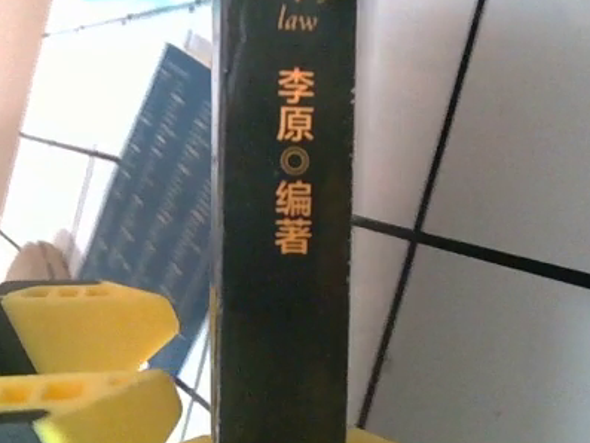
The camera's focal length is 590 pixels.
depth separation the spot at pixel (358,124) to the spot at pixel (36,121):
314mm
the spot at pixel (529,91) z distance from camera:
179mm
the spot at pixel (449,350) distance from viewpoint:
182mm
